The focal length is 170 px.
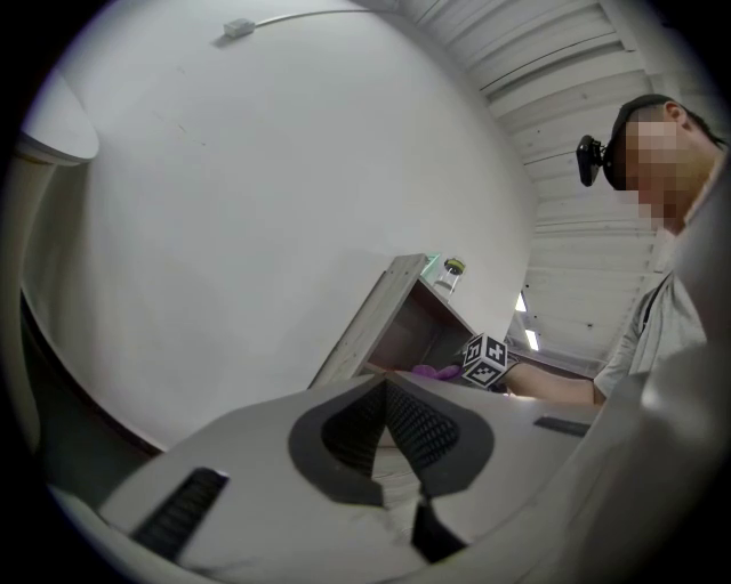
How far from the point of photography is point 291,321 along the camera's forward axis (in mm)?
387

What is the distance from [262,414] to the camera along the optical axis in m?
0.054

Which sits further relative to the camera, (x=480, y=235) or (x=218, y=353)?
(x=480, y=235)

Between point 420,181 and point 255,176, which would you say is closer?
point 255,176

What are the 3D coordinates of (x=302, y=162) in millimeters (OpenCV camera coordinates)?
(-166, -311, 347)

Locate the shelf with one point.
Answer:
[394,321]

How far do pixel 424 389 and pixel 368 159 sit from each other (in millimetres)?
544

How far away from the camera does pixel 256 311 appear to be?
0.349 metres

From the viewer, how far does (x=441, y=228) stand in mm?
566

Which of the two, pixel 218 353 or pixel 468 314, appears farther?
pixel 468 314

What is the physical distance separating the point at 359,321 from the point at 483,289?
64.7 cm

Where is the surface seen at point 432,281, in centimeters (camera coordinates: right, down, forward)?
(19.6, -2.6, 52.6)

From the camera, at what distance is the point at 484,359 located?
0.877 ft

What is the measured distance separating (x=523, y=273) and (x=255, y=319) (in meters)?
1.540

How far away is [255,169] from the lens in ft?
0.995

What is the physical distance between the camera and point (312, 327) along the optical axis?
16.16 inches

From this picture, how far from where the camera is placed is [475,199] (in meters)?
0.653

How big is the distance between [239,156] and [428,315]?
691mm
